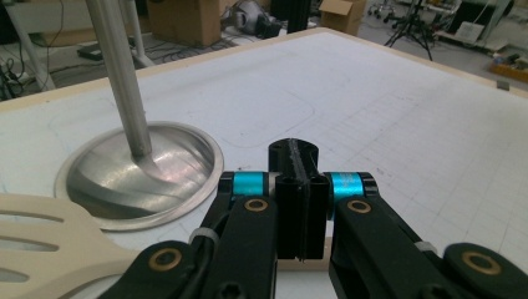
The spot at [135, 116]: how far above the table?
5.8 cm
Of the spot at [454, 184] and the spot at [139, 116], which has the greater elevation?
The spot at [139, 116]
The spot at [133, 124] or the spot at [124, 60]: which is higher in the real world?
The spot at [124, 60]
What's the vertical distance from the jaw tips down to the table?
11.0 cm
